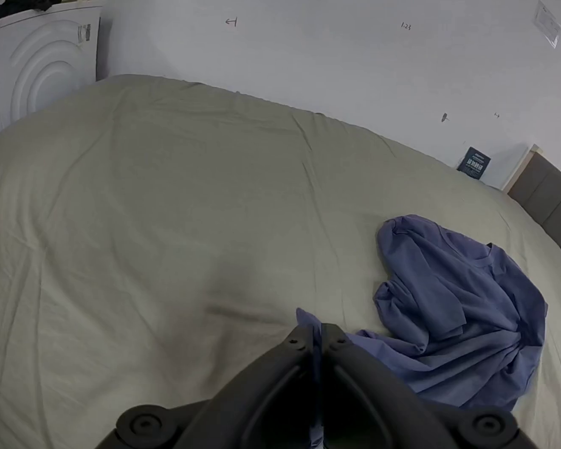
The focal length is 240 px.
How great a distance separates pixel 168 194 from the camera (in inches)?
12.94

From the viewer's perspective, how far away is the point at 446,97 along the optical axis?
783mm

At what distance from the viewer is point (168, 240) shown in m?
0.274

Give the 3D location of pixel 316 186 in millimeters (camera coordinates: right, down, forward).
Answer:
(65, -70, 435)

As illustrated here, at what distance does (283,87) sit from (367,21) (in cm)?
43.0

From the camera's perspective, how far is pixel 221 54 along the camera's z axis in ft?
2.659

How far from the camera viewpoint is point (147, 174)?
0.348 m

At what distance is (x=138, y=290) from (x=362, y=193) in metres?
0.414

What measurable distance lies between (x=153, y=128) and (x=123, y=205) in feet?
0.842

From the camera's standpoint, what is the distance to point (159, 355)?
0.182m

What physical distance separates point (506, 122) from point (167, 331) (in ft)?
4.859

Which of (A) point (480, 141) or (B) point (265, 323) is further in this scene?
(A) point (480, 141)

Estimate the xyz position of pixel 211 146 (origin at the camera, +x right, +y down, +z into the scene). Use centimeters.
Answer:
(-14.0, -15.3, 45.5)

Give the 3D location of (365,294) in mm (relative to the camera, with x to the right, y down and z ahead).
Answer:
(105, 89, 280)

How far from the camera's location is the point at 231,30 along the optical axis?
74.4 cm

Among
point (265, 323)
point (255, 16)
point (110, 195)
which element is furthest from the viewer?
point (255, 16)

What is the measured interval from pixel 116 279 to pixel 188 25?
1030 millimetres

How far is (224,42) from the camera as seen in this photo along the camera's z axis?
776mm

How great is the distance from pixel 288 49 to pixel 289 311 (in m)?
0.932

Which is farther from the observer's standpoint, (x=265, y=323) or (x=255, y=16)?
(x=255, y=16)

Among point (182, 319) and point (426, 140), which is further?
point (426, 140)

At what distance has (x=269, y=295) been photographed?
0.832 feet

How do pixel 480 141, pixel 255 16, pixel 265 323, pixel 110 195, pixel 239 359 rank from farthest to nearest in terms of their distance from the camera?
pixel 480 141
pixel 255 16
pixel 110 195
pixel 265 323
pixel 239 359
